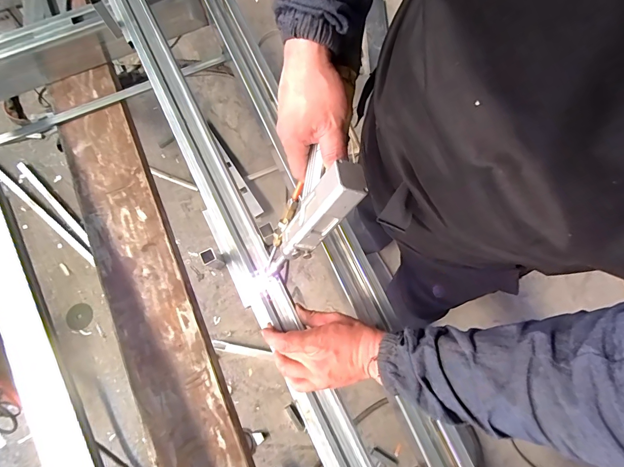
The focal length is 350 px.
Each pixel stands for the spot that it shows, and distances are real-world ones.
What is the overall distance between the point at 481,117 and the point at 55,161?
1.650 m

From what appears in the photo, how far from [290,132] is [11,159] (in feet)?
5.304

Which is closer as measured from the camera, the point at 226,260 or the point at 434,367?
the point at 434,367

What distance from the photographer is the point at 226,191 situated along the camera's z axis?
0.566m

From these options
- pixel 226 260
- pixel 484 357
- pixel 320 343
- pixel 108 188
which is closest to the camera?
pixel 484 357

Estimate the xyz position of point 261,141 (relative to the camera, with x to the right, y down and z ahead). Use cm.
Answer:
(-21.7, -38.7, 142.7)

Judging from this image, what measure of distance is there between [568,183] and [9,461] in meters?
1.668

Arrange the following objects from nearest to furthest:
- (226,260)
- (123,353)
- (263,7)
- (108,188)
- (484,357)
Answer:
(484,357) → (226,260) → (123,353) → (108,188) → (263,7)

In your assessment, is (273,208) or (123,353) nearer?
(123,353)

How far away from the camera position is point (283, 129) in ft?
1.231

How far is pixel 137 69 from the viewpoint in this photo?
1488mm

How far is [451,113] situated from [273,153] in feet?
3.969

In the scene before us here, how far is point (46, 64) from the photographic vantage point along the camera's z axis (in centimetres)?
71.2

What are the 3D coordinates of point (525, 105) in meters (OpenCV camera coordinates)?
(0.136, -0.083, 0.227)

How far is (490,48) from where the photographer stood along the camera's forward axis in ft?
0.735

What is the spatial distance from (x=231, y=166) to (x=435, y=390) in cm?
118.5

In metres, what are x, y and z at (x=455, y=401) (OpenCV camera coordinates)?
(0.147, 0.173, 0.380)

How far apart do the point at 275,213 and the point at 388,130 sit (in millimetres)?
1046

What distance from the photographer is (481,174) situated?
0.263 metres

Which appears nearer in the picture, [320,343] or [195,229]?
[320,343]

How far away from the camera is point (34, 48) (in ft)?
2.201

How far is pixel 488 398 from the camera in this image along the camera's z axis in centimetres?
34.7

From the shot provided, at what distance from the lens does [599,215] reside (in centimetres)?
20.8
